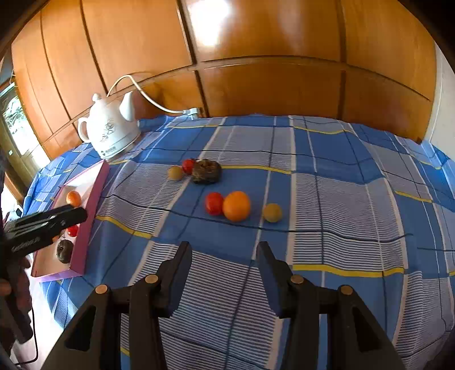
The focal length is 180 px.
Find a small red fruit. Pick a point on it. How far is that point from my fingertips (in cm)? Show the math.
Where the fingertips would meet: pixel (225, 247), depth: about 12.9 cm
Small red fruit: pixel (213, 199), depth: about 22.7 cm
Forward = object depth - fingertip depth = 22.7 - 12.9 = 9.8 cm
Right of the fingertips: about -1.4 cm
Down from the fingertips: about -3.5 cm
Straight-line distance = sqrt(forward^2 + right^2 + down^2) = sqrt(9.8^2 + (-1.4)^2 + (-3.5)^2) = 10.5 cm
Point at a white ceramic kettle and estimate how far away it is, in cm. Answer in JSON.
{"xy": [111, 127], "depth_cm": 35.7}
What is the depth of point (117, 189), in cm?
28.6
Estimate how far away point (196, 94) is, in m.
0.440
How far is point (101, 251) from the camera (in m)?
0.206
